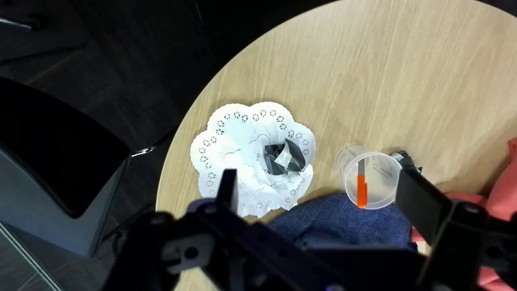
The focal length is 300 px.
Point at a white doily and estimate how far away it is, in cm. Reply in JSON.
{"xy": [244, 127], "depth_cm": 53.2}
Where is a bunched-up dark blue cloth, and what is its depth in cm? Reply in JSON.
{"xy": [325, 221], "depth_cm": 58.2}
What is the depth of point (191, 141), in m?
0.543
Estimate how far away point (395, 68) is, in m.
0.519
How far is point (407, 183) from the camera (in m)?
0.150
